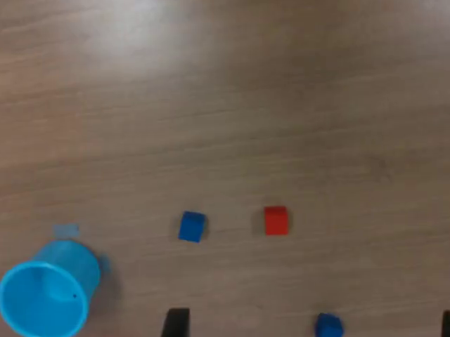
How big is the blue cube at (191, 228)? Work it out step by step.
Actual span ≈ 3.6 cm
Opposite edges: (189, 241), (195, 212)
Span in pixels = √((195 - 189)² + (241 - 212)²) = 30 px
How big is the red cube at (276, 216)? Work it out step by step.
Actual span ≈ 3.3 cm
Opposite edges: (276, 206), (276, 234)
Span in pixels = 234 - 206 = 28 px
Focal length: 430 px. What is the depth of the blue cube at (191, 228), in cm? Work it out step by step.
Depth = focal length · actual span / span in pixels = 430 · 3.6 / 30 = 51.6 cm
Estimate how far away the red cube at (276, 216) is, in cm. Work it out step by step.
Depth = focal length · actual span / span in pixels = 430 · 3.3 / 28 = 50.7 cm
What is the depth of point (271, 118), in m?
0.484
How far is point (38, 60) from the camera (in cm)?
47.7
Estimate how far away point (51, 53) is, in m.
0.475
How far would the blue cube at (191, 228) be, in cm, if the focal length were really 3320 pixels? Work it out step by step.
Depth = focal length · actual span / span in pixels = 3320 · 3.6 / 30 = 398.4 cm
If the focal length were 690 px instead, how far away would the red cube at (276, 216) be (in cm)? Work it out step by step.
Depth = focal length · actual span / span in pixels = 690 · 3.3 / 28 = 81.3 cm
